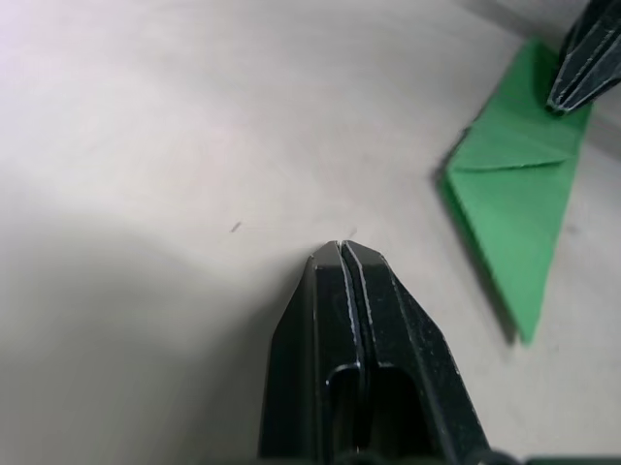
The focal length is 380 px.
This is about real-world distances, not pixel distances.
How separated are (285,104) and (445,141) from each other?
5.3cm

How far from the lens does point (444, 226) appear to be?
110 mm

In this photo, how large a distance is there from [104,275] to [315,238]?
0.172 ft

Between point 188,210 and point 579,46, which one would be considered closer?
point 188,210

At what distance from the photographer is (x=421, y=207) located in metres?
0.112

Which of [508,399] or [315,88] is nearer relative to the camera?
[508,399]

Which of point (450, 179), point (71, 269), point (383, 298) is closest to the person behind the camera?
point (383, 298)

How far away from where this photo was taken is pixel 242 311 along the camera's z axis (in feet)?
0.296

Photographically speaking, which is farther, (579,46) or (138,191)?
(579,46)

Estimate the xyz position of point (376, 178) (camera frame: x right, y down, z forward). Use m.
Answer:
(0.020, -0.016, 0.115)

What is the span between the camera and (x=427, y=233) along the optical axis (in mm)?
106

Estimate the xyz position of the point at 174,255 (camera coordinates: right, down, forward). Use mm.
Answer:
(-34, 6, 93)

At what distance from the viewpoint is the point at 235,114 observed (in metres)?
0.117

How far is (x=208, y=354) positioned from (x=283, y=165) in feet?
0.185

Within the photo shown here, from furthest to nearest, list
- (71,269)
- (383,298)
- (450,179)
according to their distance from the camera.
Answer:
(450,179) → (71,269) → (383,298)

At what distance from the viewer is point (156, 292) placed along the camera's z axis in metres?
0.089

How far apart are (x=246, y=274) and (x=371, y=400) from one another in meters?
0.046

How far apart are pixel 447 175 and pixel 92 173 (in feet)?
0.332

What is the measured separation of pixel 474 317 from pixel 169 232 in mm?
81

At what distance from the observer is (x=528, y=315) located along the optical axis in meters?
0.098

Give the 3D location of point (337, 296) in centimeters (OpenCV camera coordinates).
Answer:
(0.5, 1.2, 6.9)

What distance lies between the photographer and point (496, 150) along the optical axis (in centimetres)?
12.3

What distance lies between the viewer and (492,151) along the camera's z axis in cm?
12.3
